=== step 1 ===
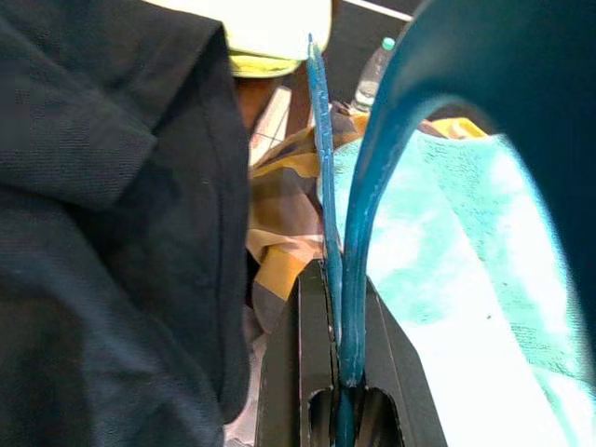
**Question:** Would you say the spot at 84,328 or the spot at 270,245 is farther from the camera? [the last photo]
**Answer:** the spot at 270,245

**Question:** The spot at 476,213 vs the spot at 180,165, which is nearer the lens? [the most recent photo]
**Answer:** the spot at 180,165

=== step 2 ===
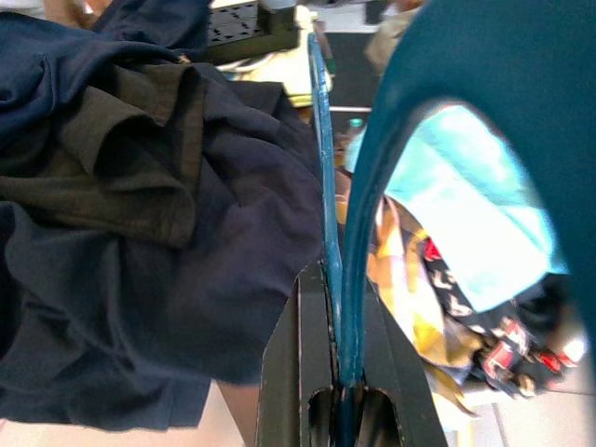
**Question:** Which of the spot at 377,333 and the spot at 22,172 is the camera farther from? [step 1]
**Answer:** the spot at 22,172

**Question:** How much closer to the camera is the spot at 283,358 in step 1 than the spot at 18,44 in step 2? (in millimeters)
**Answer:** 176 millimetres

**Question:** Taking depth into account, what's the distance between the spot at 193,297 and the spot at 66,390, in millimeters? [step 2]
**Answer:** about 76 millimetres

